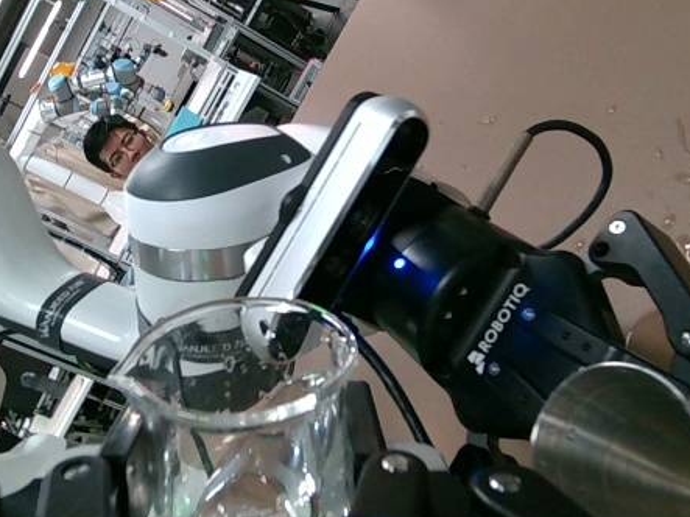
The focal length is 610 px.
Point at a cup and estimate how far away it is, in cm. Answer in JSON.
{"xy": [232, 382], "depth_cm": 15.7}
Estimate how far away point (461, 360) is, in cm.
20.8
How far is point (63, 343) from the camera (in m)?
0.332
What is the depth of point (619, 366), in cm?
15.3
